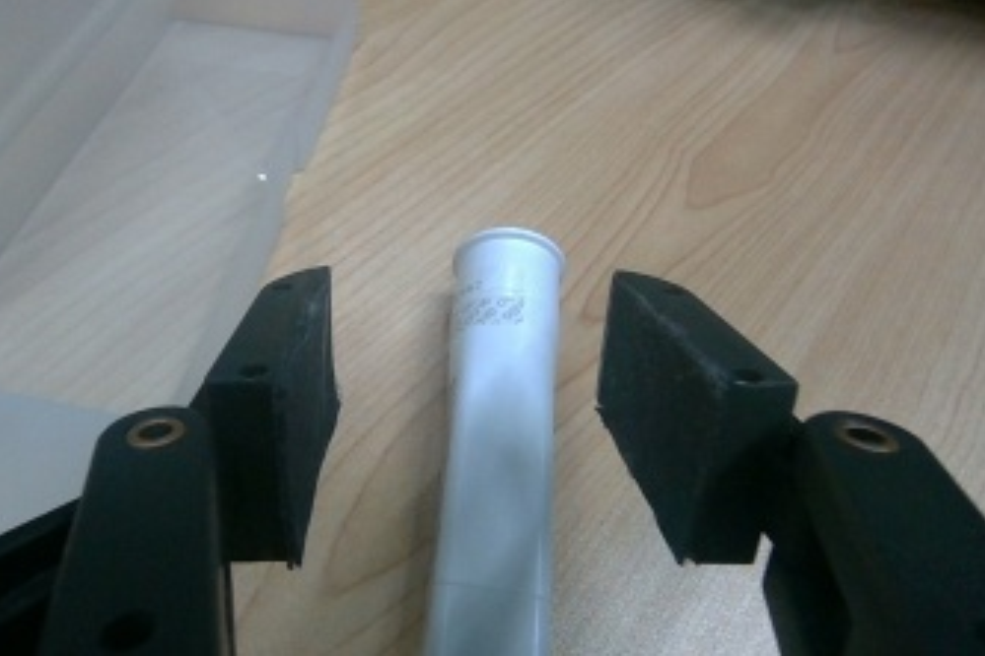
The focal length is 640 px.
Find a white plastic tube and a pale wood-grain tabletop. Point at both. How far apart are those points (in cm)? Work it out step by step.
White plastic tube: at (498, 435), depth ≈ 12.2 cm
Pale wood-grain tabletop: at (746, 140), depth ≈ 21.4 cm
Gap in the image plane ≈ 12.5 cm
Depth gap = 21.4 − 12.2 = 9.2 cm
Total distance = √(gap in the image plane² + depth gap²) = √(12.5² + 9.2²) = 15.5 cm
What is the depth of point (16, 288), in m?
0.16
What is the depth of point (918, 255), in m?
0.19
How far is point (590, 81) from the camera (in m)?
0.23
